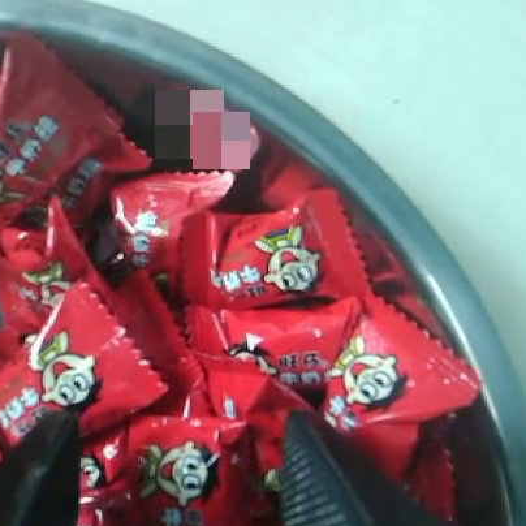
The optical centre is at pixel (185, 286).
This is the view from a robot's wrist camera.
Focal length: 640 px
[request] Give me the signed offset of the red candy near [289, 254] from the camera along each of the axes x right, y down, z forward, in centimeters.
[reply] (2.2, -0.6, 13.4)
